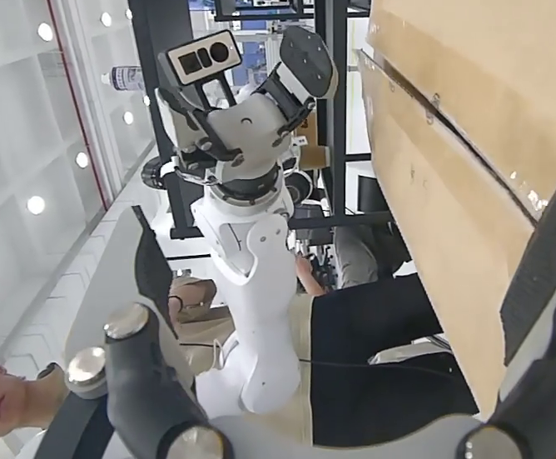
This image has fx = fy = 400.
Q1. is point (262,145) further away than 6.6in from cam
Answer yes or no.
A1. Yes.

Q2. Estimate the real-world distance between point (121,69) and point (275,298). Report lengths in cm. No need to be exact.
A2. 49cm.

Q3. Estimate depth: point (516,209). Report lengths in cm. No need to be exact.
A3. 12cm.

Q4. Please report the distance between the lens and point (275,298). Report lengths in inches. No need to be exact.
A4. 19in.

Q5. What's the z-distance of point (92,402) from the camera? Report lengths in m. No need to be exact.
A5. 0.08m.

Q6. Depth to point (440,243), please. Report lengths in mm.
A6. 187mm.

